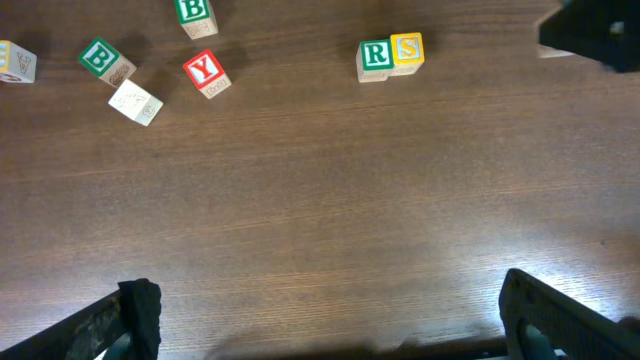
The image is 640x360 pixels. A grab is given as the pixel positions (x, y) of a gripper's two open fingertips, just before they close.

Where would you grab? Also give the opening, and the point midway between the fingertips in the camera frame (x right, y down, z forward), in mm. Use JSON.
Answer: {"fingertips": [[381, 37], [391, 88]], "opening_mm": 55, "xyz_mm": [68, -122, 336]}

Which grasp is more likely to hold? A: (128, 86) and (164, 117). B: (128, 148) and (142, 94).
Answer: A

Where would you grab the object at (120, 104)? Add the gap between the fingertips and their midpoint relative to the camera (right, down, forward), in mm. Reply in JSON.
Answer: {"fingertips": [[134, 126], [150, 85]], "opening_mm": 45, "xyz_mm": [-182, -76, 327]}

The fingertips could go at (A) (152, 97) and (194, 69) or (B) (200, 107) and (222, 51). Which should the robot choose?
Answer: B

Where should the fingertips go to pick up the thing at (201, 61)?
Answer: [[189, 92], [232, 64]]

